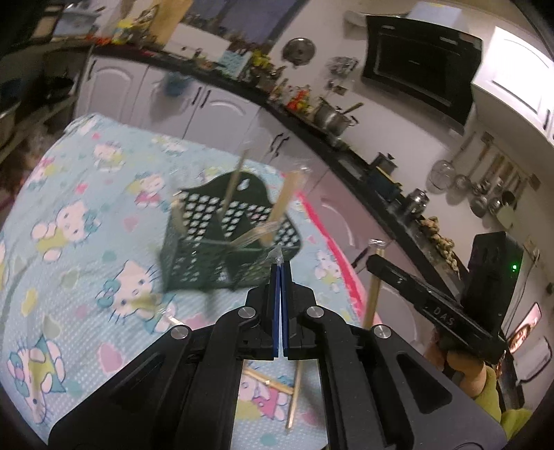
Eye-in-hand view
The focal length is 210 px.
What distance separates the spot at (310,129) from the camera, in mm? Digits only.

1049

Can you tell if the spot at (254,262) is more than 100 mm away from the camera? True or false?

True.

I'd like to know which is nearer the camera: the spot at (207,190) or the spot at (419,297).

spot at (419,297)

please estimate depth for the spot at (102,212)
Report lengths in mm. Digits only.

263

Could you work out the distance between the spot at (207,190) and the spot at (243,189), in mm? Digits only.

49

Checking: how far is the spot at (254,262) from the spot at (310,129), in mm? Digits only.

955

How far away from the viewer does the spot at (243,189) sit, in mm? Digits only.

283

